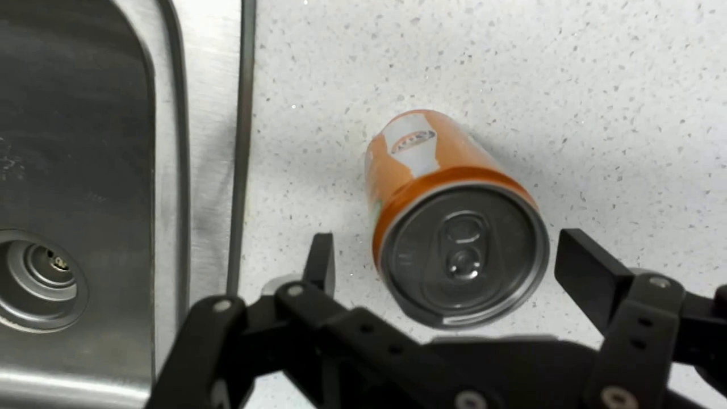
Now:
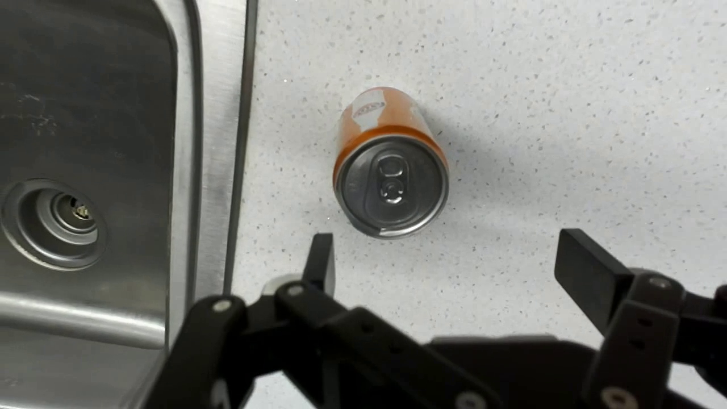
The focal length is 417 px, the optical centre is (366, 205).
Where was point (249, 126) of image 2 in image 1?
[249, 166]
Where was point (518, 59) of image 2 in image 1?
[592, 68]
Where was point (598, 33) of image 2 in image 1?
[698, 30]
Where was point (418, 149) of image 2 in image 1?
[503, 200]
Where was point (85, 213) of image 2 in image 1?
[64, 264]
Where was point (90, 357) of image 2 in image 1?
out of view
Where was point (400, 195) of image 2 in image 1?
[475, 269]
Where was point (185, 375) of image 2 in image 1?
on the gripper
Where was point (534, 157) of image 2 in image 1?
[612, 190]
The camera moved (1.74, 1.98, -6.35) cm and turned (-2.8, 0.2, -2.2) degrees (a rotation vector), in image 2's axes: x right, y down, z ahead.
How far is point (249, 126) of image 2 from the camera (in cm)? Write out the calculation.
Same point in image 1: (249, 166)
Lens distortion: small
Corrected for the turn = (249, 166) rotated by (2.8, -0.2, 2.2) degrees = (249, 141)
Shift in y = 141 - 126 = 15 px
Pixels from centre = 141 - 205 = -64 px
Depth = (focal length · move down - pixels from centre · move ahead) / shift = (417 · 1.98 - (-64) · (-6.35)) / 15 = (825.66 - 406.4) / 15 = 419.26 / 15 = 28.0 cm
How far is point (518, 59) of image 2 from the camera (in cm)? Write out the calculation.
Same point in image 1: (592, 68)
Lens distortion: small
Corrected for the turn = (592, 68) rotated by (2.8, -0.2, 2.2) degrees = (599, 54)
Shift in x = 599 - 518 = 81 px
Pixels from centre = 599 - 366 = 233 px
Depth = (focal length · move right - pixels from centre · move ahead) / shift = (417 · 1.74 - 233 · (-6.35)) / 81 = (725.58 - (-1479.55)) / 81 = 2205.13 / 81 = 27.2 cm
